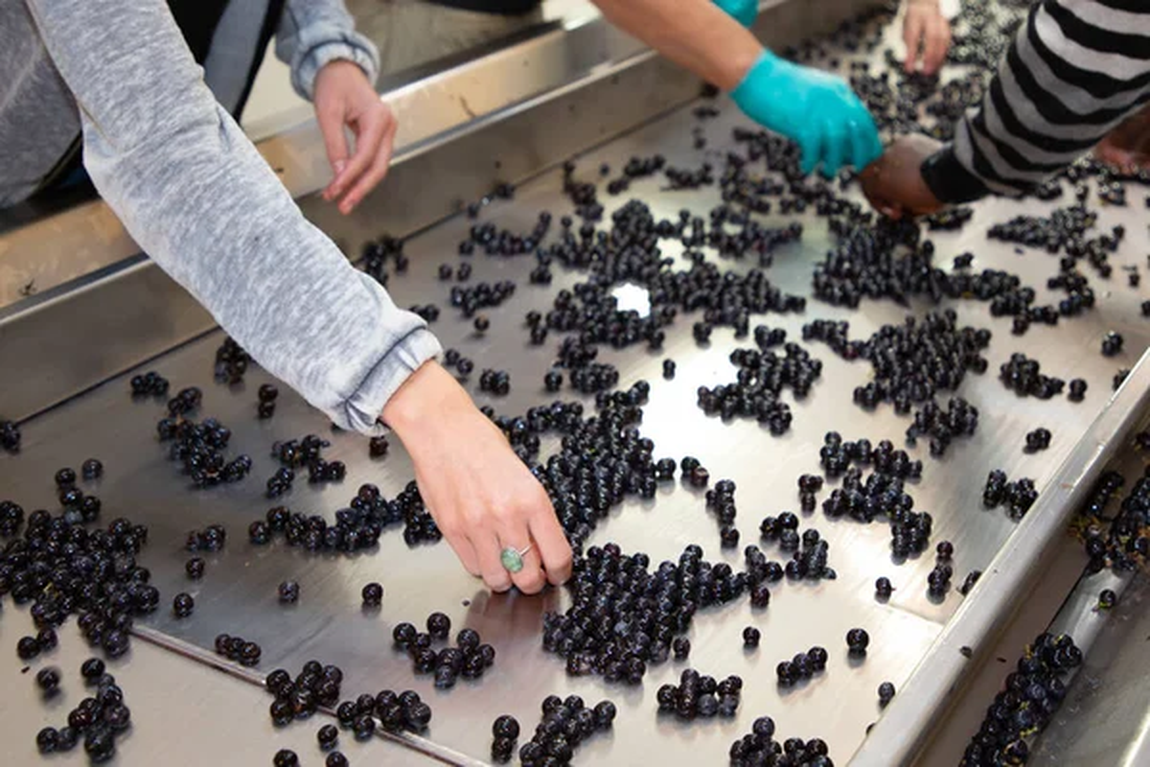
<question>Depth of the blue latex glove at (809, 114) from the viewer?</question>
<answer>1.68 m</answer>
